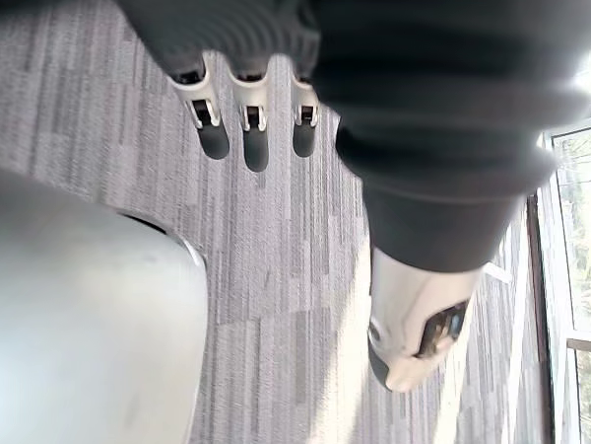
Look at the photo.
The distance from the camera to the spot at (45,10) is 45.8 cm.
Looking through the camera, the spot at (250,309) is about 60.2 cm away.
Of the spot at (349,303) and the spot at (269,325), nearest the camera position is the spot at (269,325).
